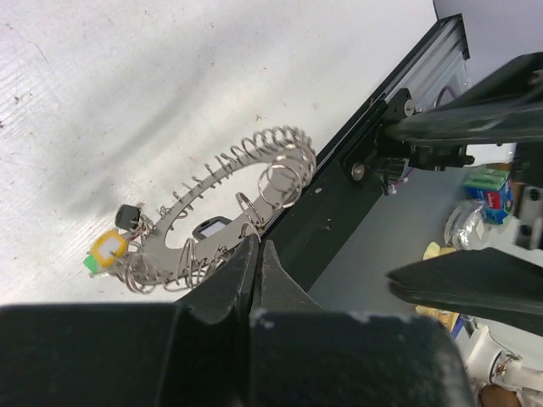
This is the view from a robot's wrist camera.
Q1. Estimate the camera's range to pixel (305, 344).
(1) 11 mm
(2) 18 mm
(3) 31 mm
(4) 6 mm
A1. 3

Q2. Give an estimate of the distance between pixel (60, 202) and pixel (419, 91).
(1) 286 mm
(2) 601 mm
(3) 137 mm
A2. 2

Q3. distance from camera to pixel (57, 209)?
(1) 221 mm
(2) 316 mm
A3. 2

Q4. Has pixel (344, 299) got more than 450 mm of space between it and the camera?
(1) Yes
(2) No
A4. 1

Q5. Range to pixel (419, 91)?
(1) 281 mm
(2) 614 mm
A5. 2

